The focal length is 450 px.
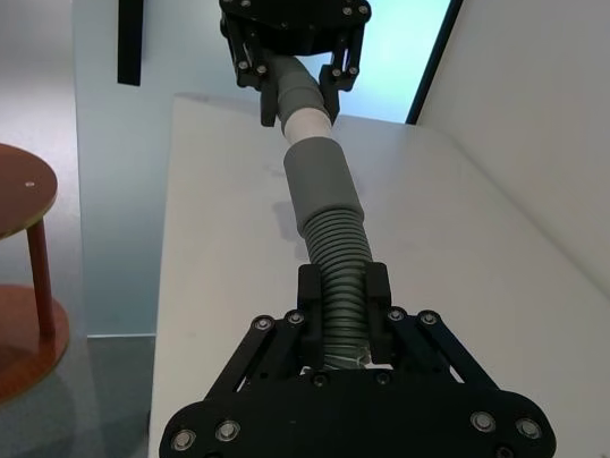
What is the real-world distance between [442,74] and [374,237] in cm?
50.5

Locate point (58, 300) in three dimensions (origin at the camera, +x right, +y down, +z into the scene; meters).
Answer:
(-0.680, 0.199, 1.258)

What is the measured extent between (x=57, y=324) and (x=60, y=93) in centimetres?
150.0

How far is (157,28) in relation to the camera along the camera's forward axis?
73.9 centimetres

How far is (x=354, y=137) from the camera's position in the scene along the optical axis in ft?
2.255

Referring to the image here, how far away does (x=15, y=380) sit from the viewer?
102.1 centimetres

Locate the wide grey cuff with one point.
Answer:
(313, 179)

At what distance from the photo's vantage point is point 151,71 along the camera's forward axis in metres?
0.782

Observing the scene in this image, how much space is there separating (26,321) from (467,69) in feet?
3.850

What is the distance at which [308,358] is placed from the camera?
0.161m

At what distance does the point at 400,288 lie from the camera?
40.7 centimetres

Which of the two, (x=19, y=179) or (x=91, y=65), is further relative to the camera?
(x=19, y=179)

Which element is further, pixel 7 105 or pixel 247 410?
pixel 7 105

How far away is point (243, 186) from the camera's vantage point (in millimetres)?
487

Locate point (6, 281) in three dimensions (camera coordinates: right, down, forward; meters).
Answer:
(-0.846, 0.149, 1.295)

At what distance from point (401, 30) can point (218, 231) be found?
61.4 cm

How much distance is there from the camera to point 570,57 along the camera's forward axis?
1.731ft

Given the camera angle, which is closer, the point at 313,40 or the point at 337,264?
the point at 337,264
